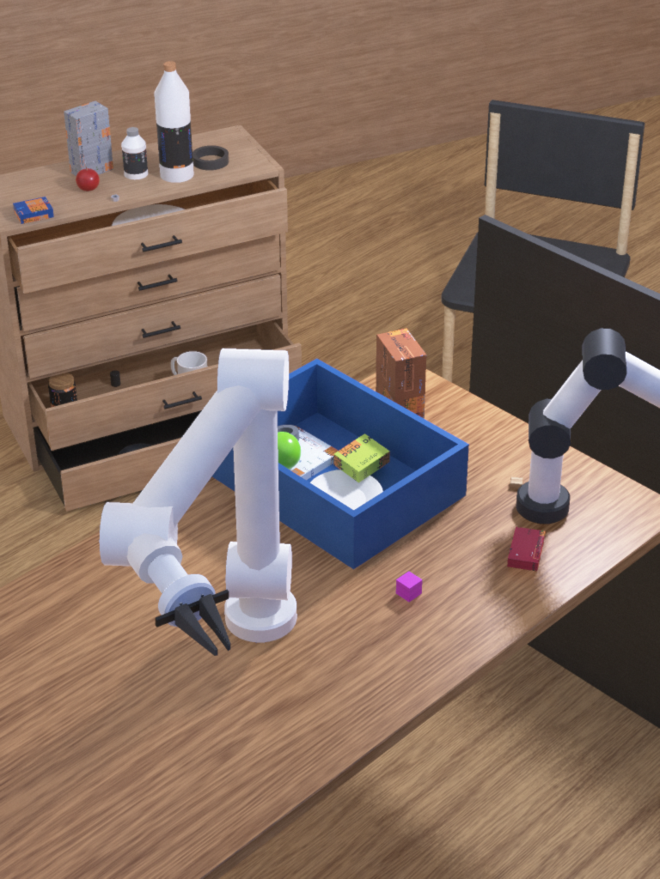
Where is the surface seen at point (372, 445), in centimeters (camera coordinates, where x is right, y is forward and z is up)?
(8.1, 315.7, -1.1)

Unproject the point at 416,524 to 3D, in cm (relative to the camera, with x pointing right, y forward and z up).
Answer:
(15.8, 304.2, -15.6)

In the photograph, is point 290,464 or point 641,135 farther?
point 641,135

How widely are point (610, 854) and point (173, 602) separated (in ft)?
5.092

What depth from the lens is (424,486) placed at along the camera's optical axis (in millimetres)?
3006

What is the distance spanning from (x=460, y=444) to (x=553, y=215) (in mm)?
2830

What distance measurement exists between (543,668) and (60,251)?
5.141 ft

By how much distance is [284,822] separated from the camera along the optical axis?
2.512 m

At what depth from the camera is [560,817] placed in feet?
11.761

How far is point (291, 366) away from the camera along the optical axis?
4.577 metres

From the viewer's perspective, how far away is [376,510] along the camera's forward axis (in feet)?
9.600

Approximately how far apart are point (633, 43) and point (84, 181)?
2834 mm

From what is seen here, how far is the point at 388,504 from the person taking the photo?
294.4 cm

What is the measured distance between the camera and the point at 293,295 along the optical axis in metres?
5.309

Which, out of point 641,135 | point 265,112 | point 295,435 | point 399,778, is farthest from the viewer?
point 265,112

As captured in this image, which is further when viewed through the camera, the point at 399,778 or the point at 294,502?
the point at 399,778

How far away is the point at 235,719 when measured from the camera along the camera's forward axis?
266.3cm
